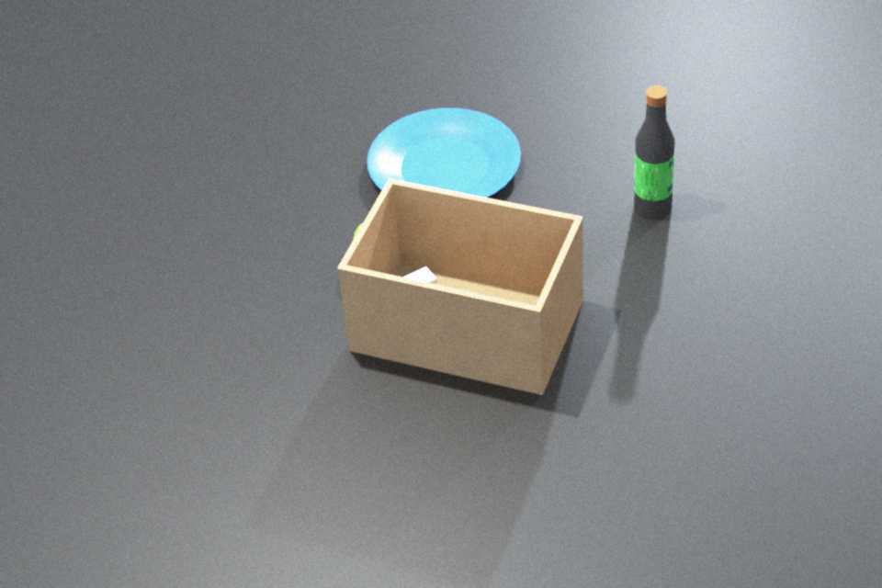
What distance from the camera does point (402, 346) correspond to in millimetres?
2514

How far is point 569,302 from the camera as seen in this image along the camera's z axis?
252.0 centimetres

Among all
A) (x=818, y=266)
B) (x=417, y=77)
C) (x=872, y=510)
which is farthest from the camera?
(x=417, y=77)

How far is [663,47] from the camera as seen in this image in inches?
119.68

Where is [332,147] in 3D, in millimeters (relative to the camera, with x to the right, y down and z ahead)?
(-182, -246, 2901)

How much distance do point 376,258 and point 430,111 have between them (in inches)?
17.29

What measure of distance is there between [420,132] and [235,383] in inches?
23.82

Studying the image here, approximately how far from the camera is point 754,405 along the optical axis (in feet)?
8.005

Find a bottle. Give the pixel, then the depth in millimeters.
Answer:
(654, 160), 2639 millimeters

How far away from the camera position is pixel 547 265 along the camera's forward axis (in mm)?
2572

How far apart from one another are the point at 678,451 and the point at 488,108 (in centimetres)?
81.1

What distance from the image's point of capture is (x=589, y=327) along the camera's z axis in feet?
8.425

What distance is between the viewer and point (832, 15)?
3.076 metres

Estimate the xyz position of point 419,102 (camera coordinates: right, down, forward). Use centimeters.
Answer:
(-3.7, -32.9, 297.3)

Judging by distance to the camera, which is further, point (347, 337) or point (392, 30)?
point (392, 30)

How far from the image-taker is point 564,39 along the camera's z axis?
121.06 inches

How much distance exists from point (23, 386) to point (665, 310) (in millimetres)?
958

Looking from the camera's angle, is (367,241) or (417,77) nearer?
(367,241)
